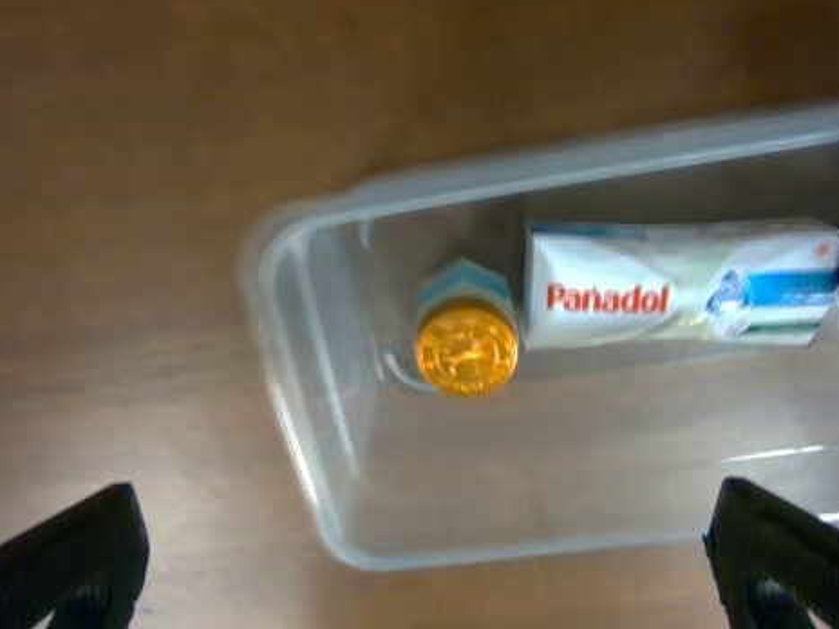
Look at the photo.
From the hand's current position, the container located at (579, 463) is to the right.
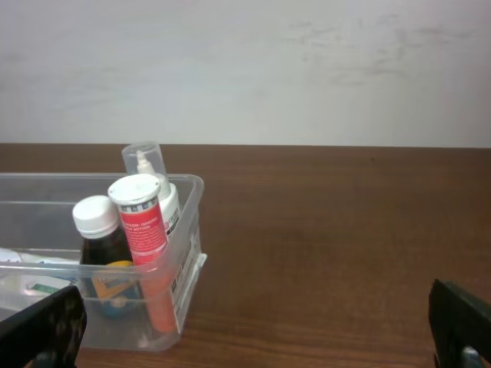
From the hand's current position, the red label is to the left.
